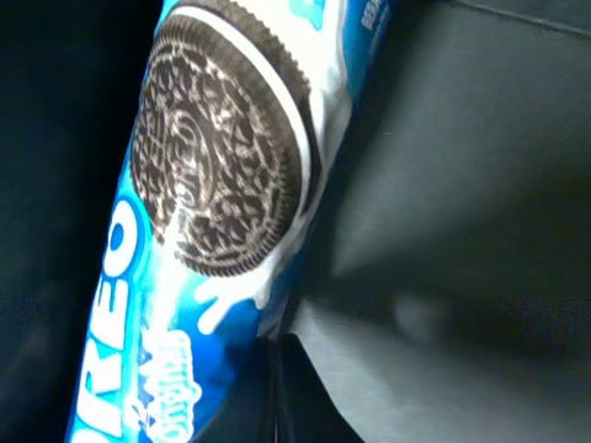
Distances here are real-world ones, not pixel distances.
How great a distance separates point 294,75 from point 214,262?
3.7cm

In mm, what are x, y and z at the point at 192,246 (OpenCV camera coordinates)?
(-20, 5, 76)

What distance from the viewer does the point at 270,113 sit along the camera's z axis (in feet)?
0.22

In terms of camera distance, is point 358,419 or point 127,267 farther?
point 358,419

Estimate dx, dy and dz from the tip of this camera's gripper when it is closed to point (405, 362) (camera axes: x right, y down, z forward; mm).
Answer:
(35, 3, 13)

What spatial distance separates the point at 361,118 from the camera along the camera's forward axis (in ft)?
0.34

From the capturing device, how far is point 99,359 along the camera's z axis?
0.09 metres

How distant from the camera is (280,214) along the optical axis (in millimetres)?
76

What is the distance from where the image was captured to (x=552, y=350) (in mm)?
97

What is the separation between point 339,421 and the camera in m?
0.06

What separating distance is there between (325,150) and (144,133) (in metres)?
0.04

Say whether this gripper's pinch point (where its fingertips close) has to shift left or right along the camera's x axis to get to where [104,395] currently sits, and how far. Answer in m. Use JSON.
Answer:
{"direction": "left", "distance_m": 0.038}

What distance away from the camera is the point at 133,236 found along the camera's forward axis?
80 mm

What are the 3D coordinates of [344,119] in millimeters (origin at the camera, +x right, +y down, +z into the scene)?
(9, -19, 76)

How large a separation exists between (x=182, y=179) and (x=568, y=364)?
0.10 metres

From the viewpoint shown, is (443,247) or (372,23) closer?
(372,23)

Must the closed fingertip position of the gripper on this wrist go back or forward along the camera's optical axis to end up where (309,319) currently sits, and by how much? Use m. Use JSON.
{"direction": "forward", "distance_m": 0.019}

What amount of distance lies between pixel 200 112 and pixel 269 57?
0.050 feet

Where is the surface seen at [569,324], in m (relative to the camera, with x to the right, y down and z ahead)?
(0.063, 0.024, 0.096)

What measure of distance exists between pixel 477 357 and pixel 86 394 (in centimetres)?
9.6

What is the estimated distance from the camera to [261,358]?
8.1cm

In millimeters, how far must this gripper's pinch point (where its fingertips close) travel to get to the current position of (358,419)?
37

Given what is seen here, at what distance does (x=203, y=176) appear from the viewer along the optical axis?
7.2 cm

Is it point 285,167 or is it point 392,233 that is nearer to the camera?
point 285,167

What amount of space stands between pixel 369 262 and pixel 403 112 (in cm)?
3.9
